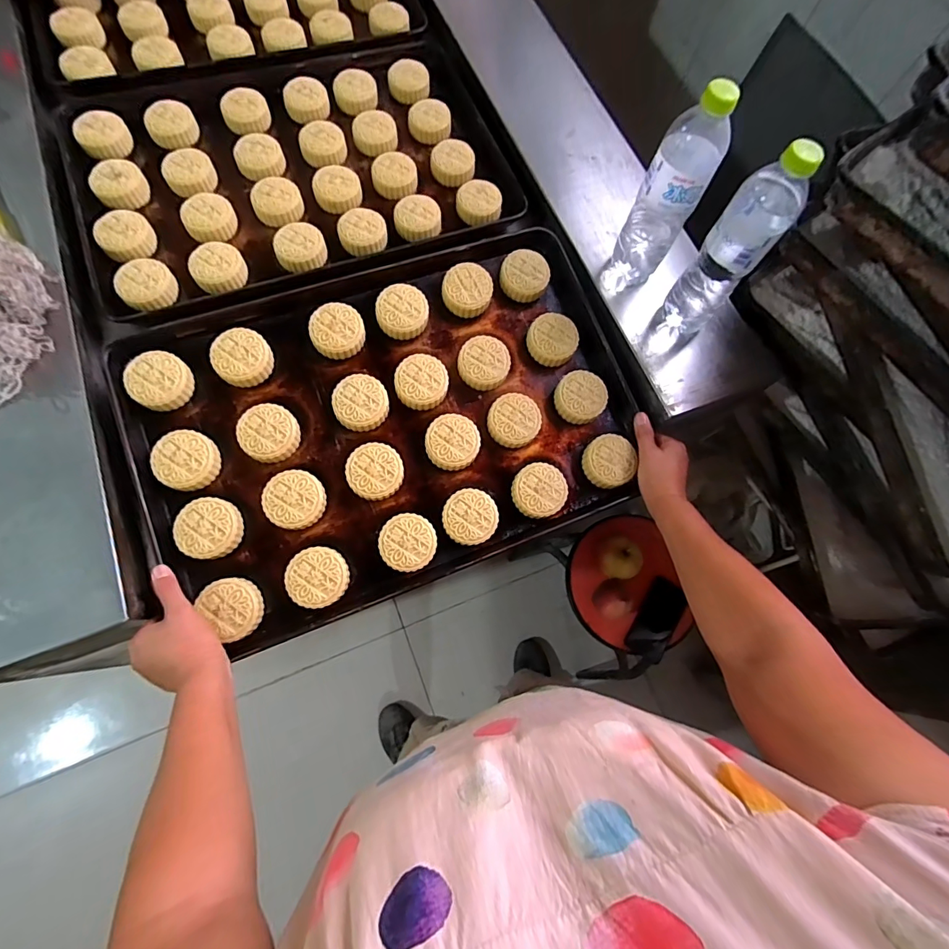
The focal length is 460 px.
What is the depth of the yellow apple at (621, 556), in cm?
91.7
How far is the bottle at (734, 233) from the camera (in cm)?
52.0
